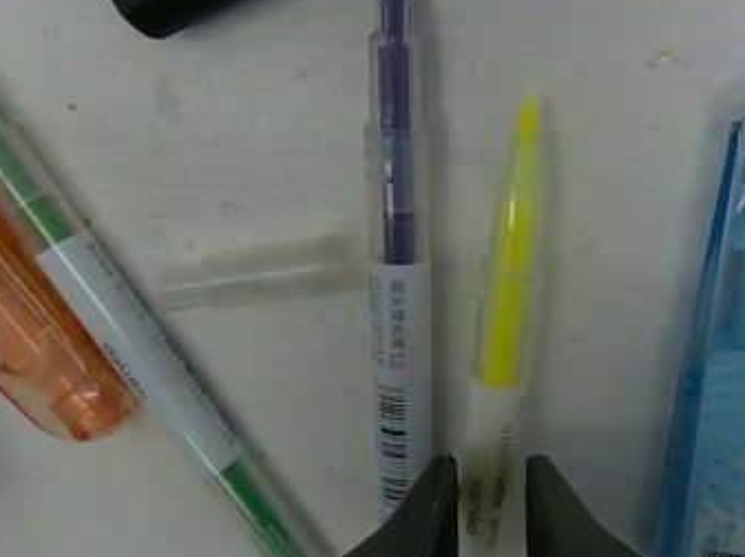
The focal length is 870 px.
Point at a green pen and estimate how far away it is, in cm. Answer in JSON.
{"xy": [98, 292], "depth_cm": 15.0}
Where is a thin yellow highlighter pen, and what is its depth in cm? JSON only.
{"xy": [491, 454], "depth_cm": 15.4}
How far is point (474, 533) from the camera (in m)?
0.16
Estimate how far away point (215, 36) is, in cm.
13.5
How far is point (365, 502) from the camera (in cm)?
16.7
